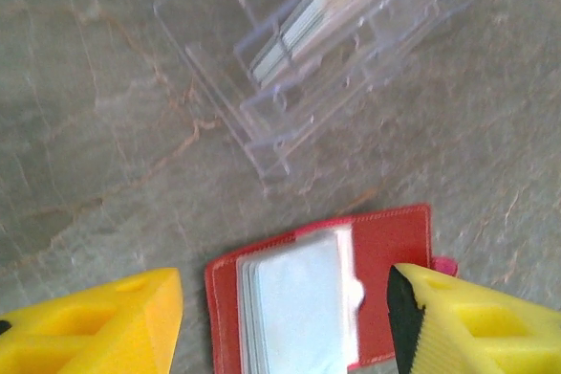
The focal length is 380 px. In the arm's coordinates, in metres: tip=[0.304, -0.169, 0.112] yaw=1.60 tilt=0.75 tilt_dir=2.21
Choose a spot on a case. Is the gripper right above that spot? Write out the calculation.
Case: at (266, 120)
Where the gripper would land: (154, 213)
Gap right in the picture ≈ 0.062 m
Gap up in the picture ≈ 0.044 m
Picture right, in the arm's axes = (cos(yaw), sin(yaw)) = (cos(1.60), sin(1.60)) = (-0.029, 1.000)
Picture up, in the arm's axes = (-sin(yaw), cos(yaw)) = (-1.000, -0.029)
Move = gap right · picture right + gap up · picture up = 0.062 · (-0.029, 1.000) + 0.044 · (-1.000, -0.029) = (-0.046, 0.061) m
Target = tip + move = (0.304, -0.169) + (-0.046, 0.061) = (0.258, -0.108) m
Length of the move = √((-0.046)² + 0.061²) = 0.076 m
Lined up (within 0.02 m)? 0.076 ≥ 0.02, so no
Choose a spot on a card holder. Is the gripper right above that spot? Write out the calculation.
Card holder: at (389, 245)
Where the gripper would land: (154, 213)
Gap right in the picture ≈ 0.148 m
Gap up in the picture ≈ -0.040 m
Picture right, in the arm's axes = (cos(yaw), sin(yaw)) = (cos(1.60), sin(1.60)) = (-0.029, 1.000)
Picture up, in the arm's axes = (-sin(yaw), cos(yaw)) = (-1.000, -0.029)
Move = gap right · picture right + gap up · picture up = 0.148 · (-0.029, 1.000) + (-0.040) · (-1.000, -0.029) = (0.036, 0.149) m
Target = tip + move = (0.304, -0.169) + (0.036, 0.149) = (0.340, -0.020) m
Length of the move = √(0.036² + 0.149²) = 0.153 m
Lined up (within 0.02 m)? 0.153 ≥ 0.02, so no
